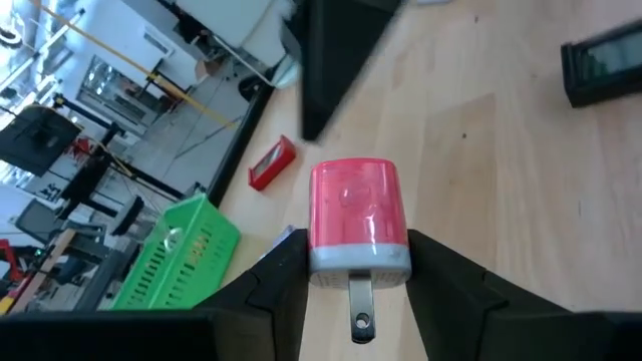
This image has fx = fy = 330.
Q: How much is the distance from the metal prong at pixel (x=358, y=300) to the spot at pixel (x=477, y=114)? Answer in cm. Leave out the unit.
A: 16.9
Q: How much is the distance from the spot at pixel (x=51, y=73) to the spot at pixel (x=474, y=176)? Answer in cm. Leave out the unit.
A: 482.9
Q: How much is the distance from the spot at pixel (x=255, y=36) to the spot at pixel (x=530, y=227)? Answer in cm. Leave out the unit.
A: 41.4
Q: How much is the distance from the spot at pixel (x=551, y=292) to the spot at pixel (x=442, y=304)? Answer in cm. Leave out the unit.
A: 8.8
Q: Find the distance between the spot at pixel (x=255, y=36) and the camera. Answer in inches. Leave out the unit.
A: 17.5
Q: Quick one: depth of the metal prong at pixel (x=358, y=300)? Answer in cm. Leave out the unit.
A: 8.7
